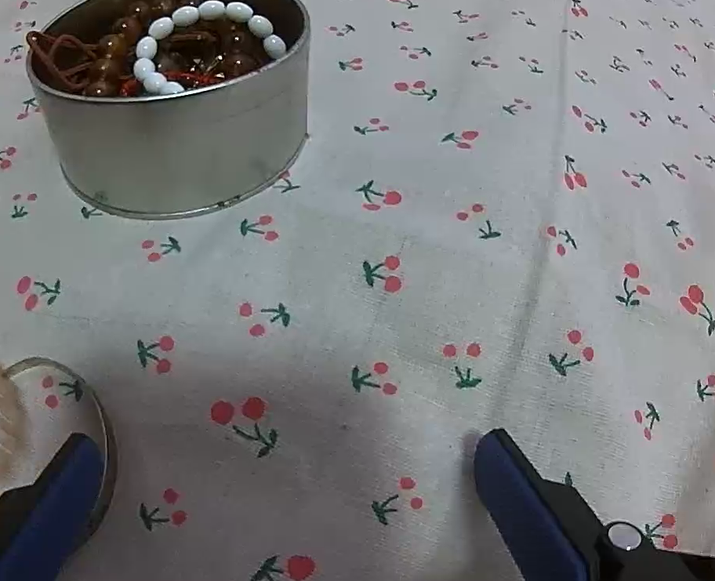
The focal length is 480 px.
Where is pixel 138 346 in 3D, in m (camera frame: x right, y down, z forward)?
(-0.060, 0.015, 0.123)

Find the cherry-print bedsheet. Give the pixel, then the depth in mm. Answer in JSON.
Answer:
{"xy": [443, 270], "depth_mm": 138}

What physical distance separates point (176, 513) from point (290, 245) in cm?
8.1

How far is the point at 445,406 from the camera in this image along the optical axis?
0.391 feet

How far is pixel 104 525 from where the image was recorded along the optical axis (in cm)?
10.0

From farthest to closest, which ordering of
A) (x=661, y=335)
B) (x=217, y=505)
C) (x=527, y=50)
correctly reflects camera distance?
(x=527, y=50) > (x=661, y=335) > (x=217, y=505)

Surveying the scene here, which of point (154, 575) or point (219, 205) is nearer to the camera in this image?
point (154, 575)

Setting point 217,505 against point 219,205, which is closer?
point 217,505

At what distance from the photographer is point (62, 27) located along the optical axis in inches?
5.37

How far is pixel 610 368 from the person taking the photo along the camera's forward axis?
126 mm

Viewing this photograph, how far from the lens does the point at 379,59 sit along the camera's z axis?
20.1 cm

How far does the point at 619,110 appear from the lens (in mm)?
194

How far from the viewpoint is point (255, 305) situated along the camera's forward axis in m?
0.131

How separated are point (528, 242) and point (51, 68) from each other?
163mm

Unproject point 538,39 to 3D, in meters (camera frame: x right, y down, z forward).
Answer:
(0.097, -0.128, 0.213)

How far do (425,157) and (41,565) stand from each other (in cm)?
16.0

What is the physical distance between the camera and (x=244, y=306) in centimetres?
13.0

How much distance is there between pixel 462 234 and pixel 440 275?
0.056 ft
